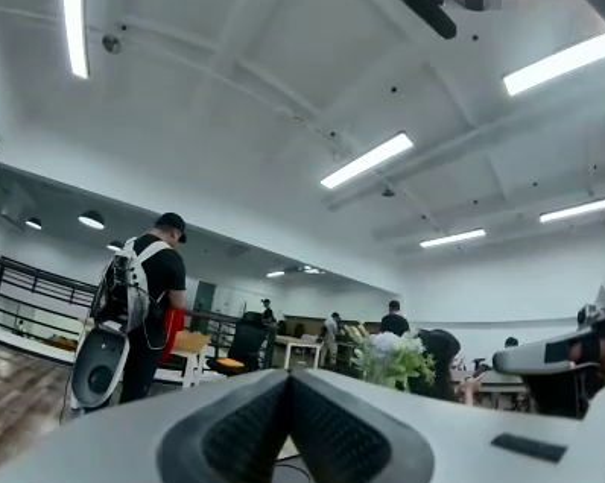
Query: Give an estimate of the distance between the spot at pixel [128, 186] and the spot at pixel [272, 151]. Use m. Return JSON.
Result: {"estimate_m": 2.17}
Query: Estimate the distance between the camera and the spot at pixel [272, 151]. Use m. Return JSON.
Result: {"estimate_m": 3.52}
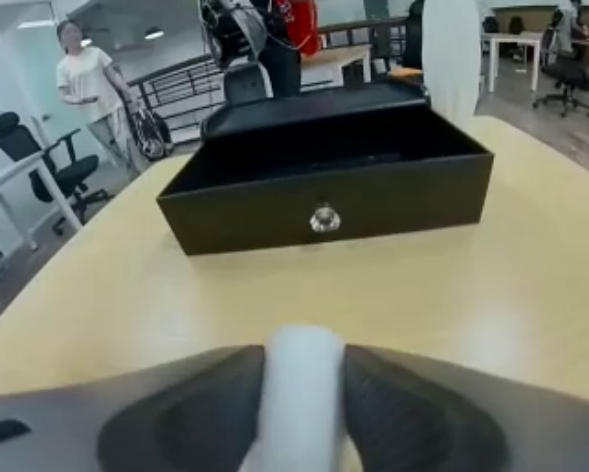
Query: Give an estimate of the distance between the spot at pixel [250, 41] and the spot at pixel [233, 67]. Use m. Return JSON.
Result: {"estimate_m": 0.18}
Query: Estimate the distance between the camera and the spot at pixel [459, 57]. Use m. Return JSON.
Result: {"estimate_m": 0.26}
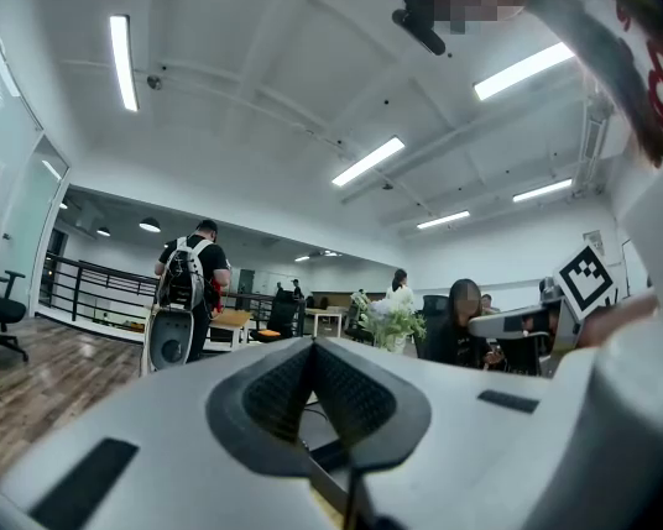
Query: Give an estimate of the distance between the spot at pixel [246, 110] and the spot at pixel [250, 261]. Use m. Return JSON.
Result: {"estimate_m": 4.10}
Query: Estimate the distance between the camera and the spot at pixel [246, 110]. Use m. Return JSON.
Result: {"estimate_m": 2.09}
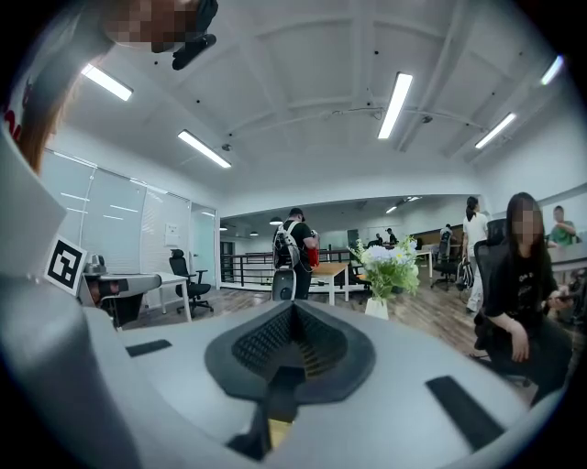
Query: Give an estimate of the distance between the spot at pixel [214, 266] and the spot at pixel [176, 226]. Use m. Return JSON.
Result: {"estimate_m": 1.51}
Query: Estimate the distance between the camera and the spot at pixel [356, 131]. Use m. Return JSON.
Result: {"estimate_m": 2.55}
